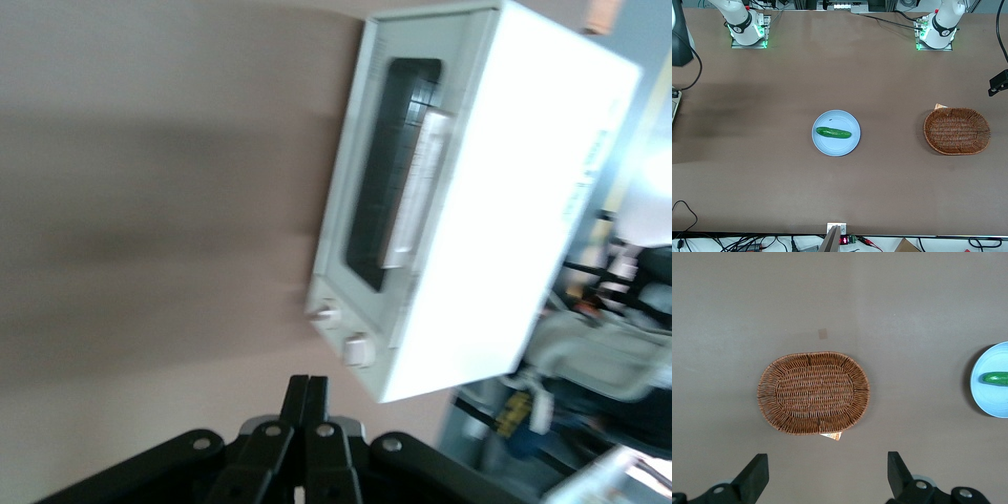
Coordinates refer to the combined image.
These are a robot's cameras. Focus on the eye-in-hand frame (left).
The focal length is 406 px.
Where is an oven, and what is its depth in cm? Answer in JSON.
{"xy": [503, 200], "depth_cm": 36.3}
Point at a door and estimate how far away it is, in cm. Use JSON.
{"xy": [383, 178], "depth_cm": 41.0}
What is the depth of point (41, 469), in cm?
46.9
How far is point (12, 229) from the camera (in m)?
0.362
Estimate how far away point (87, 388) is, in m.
0.457
